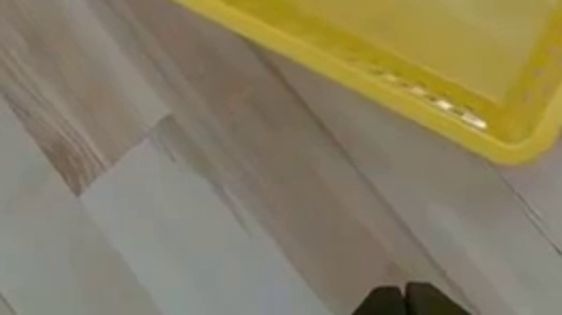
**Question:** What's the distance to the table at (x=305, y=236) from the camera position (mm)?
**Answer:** Approx. 214 mm

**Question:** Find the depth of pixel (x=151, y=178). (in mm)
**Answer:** Approx. 229 mm

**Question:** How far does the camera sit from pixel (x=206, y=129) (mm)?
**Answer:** Approx. 224 mm

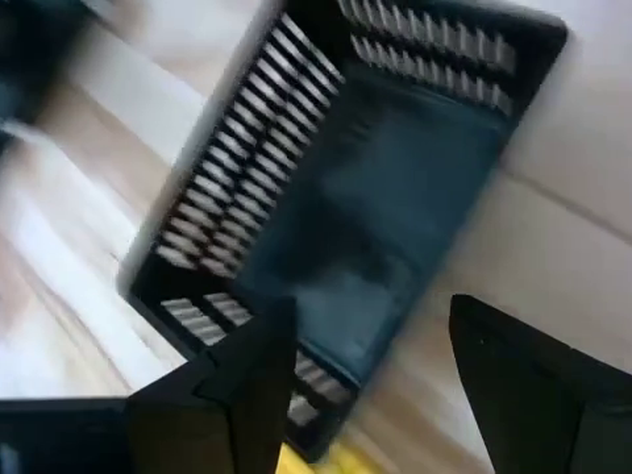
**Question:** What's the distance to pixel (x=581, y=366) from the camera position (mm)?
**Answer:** Approx. 65 mm

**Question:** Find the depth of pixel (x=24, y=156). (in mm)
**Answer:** Approx. 343 mm

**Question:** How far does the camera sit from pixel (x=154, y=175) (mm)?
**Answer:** Approx. 269 mm

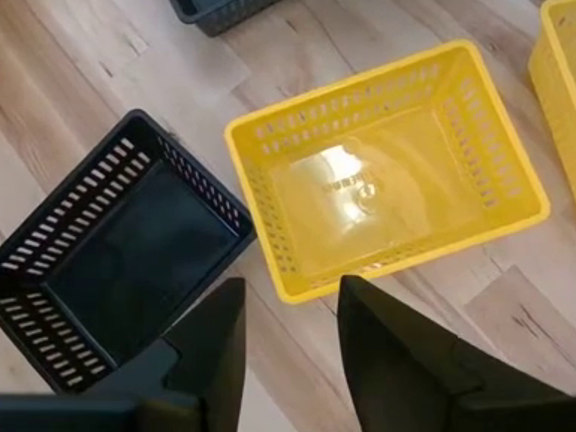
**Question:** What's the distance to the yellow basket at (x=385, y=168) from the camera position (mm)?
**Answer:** Approx. 336 mm

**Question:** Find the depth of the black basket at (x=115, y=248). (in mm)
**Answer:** Approx. 338 mm

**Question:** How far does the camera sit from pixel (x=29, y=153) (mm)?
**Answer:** Approx. 355 mm

